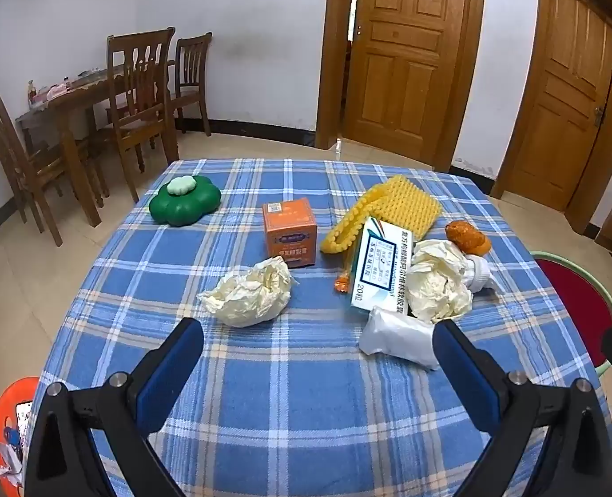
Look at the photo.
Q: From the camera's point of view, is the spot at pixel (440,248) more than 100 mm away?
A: Yes.
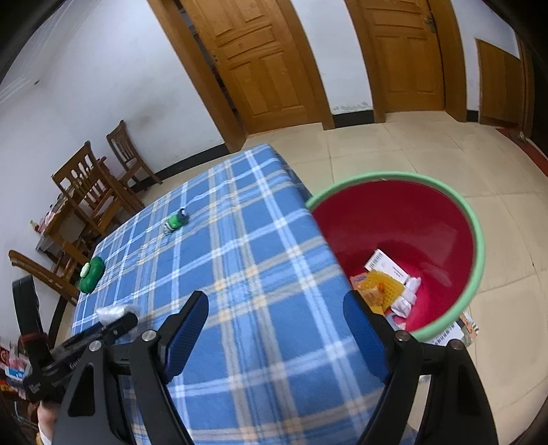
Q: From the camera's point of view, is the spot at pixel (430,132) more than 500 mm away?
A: Yes.
